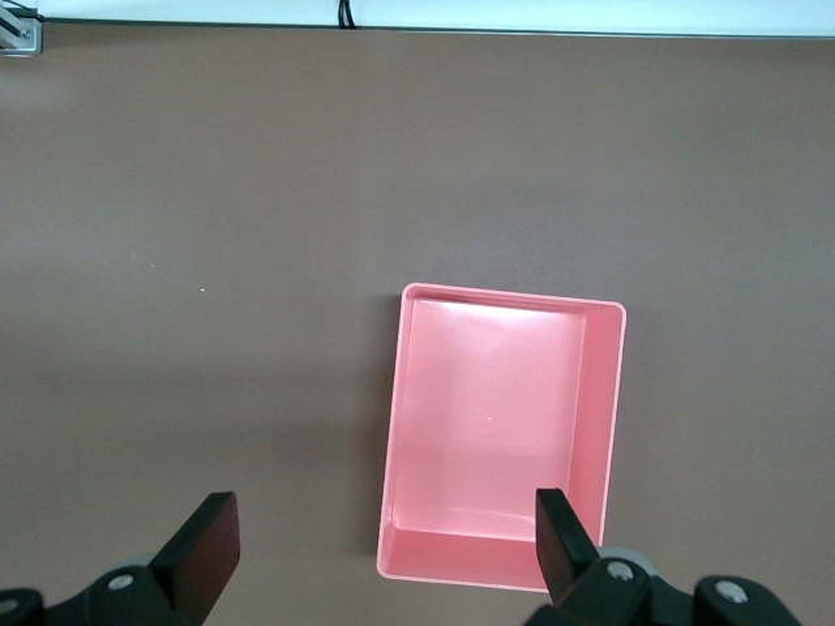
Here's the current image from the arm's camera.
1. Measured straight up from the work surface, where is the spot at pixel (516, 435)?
0.0 centimeters
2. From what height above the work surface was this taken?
63.6 centimeters
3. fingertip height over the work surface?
47.3 centimeters
